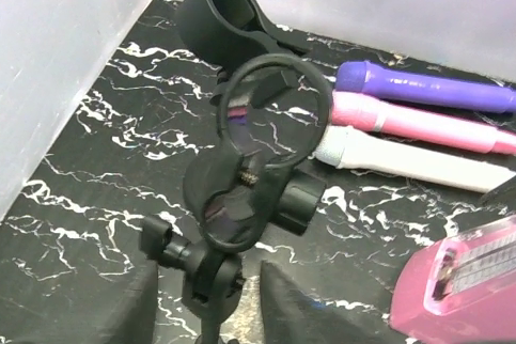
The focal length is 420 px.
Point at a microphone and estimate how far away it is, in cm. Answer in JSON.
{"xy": [364, 77], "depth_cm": 51.7}
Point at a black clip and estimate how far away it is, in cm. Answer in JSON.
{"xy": [224, 28], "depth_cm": 27.3}
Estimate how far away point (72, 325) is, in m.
0.087
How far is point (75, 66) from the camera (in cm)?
54.9
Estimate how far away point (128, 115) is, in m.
0.559
